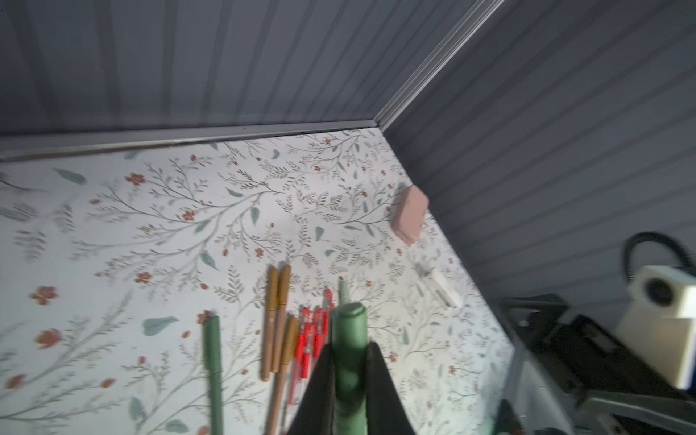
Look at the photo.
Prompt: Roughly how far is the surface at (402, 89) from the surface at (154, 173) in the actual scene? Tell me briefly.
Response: approx 63.1 cm

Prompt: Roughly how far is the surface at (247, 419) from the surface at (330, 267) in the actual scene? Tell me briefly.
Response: roughly 22.2 cm

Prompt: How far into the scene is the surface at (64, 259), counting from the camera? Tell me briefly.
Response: I'd estimate 25.3 cm.

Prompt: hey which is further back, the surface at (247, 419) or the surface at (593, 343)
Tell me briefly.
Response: The surface at (247, 419), I'd say.

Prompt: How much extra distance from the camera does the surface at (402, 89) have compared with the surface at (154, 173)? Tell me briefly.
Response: The surface at (402, 89) sits 36.7 cm further back.

